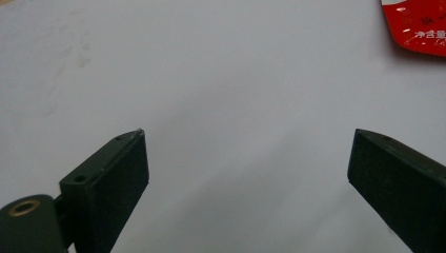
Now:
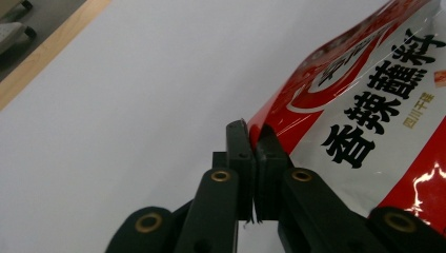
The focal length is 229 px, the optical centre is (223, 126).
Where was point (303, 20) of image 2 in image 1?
out of view
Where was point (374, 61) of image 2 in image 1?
out of view
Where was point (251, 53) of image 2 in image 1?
out of view
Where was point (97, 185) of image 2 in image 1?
[170, 14]
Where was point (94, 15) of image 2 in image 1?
out of view
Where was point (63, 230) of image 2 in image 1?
[135, 34]
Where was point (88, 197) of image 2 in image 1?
[161, 20]
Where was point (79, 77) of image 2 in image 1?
out of view
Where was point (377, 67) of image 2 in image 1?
out of view
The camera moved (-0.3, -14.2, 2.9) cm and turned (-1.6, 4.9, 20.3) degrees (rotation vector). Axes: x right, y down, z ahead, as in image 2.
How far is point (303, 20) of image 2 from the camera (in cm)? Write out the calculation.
Match in image 1: out of view, so can't triangulate
Depth by eye ≈ 22.5 cm
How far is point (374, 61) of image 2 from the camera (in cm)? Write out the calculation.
Match in image 1: out of view, so can't triangulate
Depth by eye ≈ 16.7 cm
